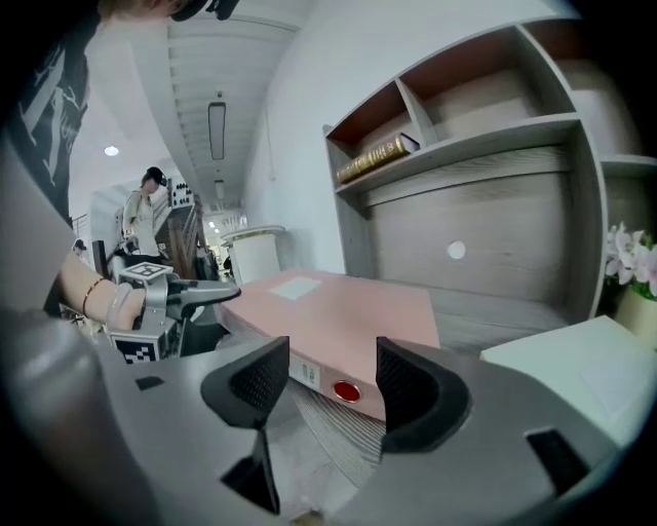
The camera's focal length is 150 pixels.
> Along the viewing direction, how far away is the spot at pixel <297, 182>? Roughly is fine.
102 cm from the camera.
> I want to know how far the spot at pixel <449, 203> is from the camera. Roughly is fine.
Its depth is about 33 cm.
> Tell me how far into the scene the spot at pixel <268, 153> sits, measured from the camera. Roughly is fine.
Estimated at 143 cm.
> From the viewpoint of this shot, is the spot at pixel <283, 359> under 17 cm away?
yes
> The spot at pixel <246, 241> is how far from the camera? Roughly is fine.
92 cm or so.
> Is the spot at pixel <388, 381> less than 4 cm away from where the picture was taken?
no
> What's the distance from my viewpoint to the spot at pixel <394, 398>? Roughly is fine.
Around 6 cm.
